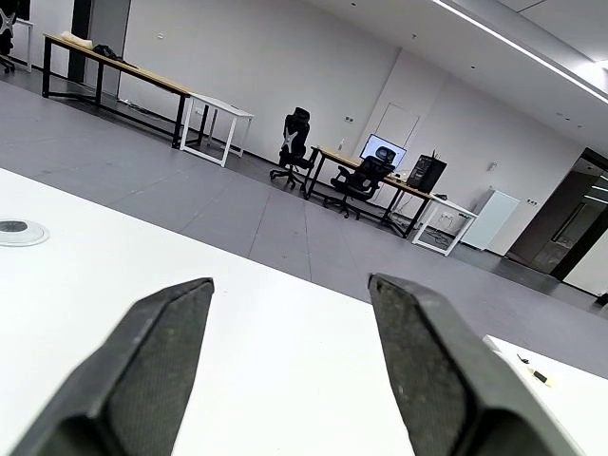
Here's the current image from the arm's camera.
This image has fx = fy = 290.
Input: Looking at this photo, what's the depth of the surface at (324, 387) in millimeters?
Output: 273
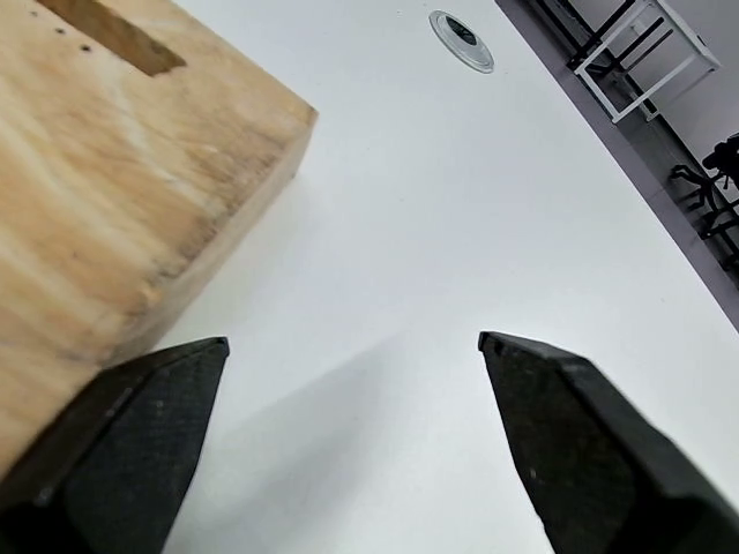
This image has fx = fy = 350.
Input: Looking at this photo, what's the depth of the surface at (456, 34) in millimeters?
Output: 284
